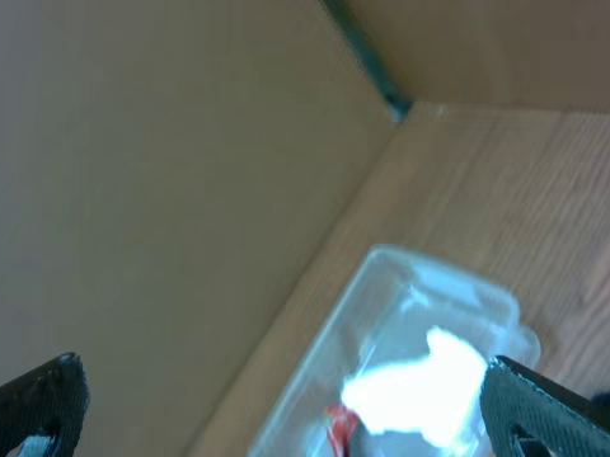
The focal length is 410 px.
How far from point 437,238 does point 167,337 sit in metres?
0.415

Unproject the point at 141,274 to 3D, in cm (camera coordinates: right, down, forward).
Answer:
(-21.5, 6.1, 53.0)

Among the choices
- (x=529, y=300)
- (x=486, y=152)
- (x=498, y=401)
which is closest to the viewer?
(x=498, y=401)

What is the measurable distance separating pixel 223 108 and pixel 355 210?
0.975 ft

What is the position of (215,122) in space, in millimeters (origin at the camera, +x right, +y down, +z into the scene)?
(-120, -141, 542)

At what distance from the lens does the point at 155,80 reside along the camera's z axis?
18.80 inches

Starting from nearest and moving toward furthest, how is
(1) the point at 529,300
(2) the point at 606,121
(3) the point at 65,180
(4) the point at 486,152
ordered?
1. (3) the point at 65,180
2. (1) the point at 529,300
3. (2) the point at 606,121
4. (4) the point at 486,152

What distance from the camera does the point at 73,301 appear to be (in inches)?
18.95

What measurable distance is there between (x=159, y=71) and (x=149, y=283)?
270mm

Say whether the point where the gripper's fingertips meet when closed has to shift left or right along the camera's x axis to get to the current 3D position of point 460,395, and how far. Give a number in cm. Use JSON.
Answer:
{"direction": "right", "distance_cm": 17.2}

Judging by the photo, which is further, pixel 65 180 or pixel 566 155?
pixel 566 155

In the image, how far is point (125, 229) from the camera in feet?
1.641

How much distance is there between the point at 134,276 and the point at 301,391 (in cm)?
25.8

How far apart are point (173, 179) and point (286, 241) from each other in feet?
0.739

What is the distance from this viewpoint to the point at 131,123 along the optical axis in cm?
47.3

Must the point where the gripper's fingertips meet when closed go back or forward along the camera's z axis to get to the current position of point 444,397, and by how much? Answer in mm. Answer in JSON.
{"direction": "forward", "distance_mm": 365}

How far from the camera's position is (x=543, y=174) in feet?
1.840

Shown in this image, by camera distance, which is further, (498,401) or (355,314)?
(355,314)

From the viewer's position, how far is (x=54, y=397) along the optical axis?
79 mm

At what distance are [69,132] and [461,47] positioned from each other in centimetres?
52.4

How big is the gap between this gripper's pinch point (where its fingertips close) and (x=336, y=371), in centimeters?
49.8

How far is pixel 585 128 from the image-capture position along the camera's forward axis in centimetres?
55.9

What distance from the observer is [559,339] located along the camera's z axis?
1.512 ft

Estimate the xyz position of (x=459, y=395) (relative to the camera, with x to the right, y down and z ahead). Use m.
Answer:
(0.165, 0.179, 0.451)

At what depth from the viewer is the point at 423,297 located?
0.574m

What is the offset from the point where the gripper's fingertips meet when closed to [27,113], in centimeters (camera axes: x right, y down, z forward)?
(-27.9, -15.2, 30.8)

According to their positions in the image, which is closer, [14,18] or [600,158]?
[14,18]
